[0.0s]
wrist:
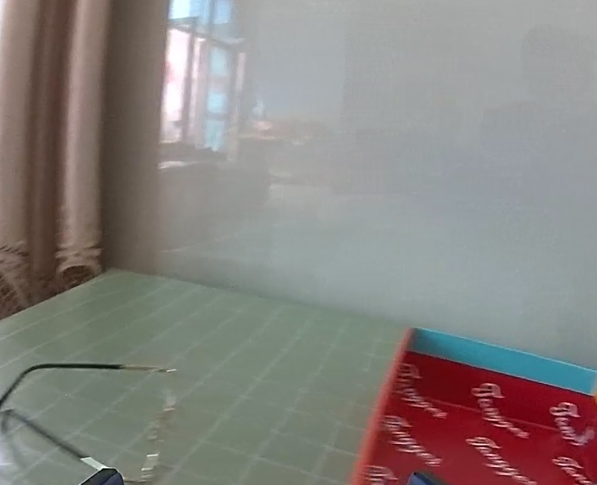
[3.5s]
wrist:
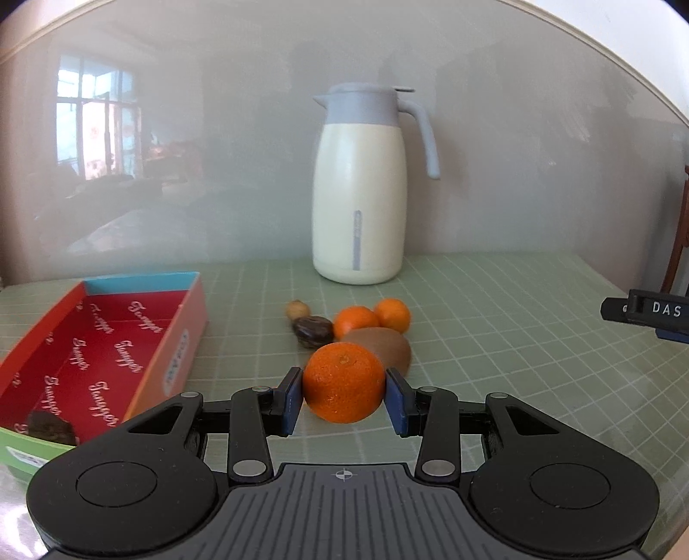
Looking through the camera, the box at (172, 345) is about 22cm away.
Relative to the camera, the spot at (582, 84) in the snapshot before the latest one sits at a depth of 50cm.
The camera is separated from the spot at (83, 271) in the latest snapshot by 47cm.
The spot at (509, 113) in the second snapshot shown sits 46cm from the camera.
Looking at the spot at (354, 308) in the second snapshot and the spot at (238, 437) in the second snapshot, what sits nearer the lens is the spot at (238, 437) in the second snapshot.
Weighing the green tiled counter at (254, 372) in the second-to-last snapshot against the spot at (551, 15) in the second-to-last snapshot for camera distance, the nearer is the green tiled counter at (254, 372) in the second-to-last snapshot.
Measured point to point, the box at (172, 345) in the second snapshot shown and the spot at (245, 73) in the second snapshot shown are 41cm apart.
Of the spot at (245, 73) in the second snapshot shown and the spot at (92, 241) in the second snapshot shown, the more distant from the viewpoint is the spot at (92, 241) in the second snapshot shown.
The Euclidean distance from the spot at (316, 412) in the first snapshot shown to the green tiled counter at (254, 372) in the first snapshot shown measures 7cm.
